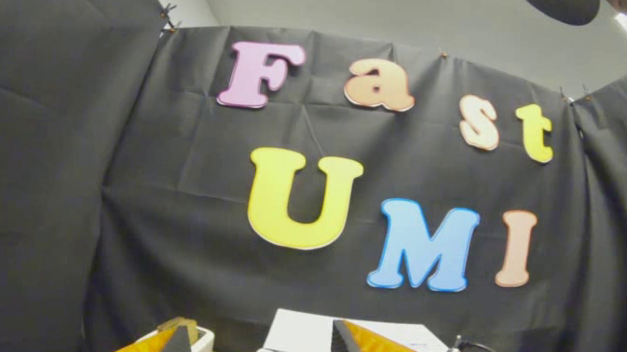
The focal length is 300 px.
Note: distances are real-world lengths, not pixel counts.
Q1. Calculate the distance from point 124,230 to point 157,163.
A1. Around 280 millimetres.

Q2. what is distance of point 320,141 to the camera
A2. Around 998 millimetres.

Q3. Given point 124,230 and point 335,93, return the one closer to the camera.
A3. Point 124,230.

Q4. In this picture, how far from the camera is point 216,34?
A4. Around 1116 millimetres.

